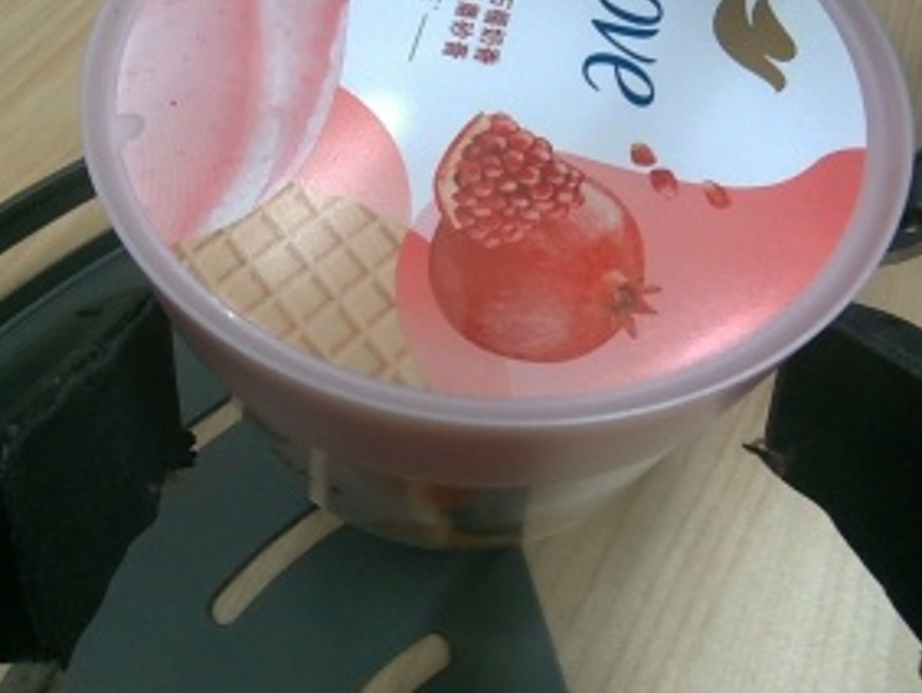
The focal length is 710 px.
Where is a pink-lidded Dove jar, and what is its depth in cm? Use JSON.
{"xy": [501, 142], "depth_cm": 7.1}
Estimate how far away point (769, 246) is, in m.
0.066
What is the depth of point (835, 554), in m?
0.167
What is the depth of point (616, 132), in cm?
7.2
